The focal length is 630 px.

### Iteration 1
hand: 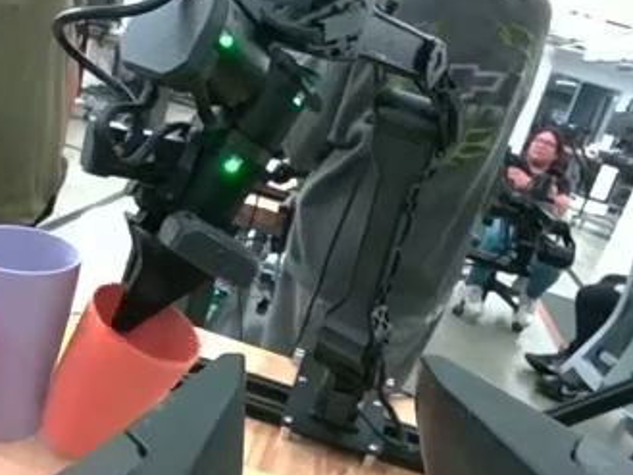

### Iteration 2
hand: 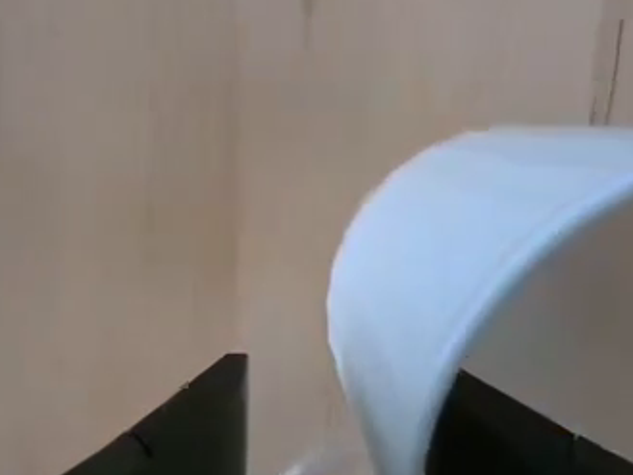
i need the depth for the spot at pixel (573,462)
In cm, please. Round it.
Around 7 centimeters

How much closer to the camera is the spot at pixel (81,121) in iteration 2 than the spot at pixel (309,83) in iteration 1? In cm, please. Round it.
21 centimeters

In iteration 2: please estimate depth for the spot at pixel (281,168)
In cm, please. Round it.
Around 15 centimeters

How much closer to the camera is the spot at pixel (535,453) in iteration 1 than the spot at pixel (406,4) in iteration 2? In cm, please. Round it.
8 centimeters

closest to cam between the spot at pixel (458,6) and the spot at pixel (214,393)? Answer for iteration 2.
The spot at pixel (214,393)

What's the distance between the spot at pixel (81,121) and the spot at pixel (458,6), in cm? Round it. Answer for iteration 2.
Around 9 centimeters

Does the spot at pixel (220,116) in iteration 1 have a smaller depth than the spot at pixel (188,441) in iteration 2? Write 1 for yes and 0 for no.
0

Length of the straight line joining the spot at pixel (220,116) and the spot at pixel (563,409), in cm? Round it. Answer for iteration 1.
Around 57 centimeters

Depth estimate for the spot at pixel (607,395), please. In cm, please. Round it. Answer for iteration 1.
Around 70 centimeters

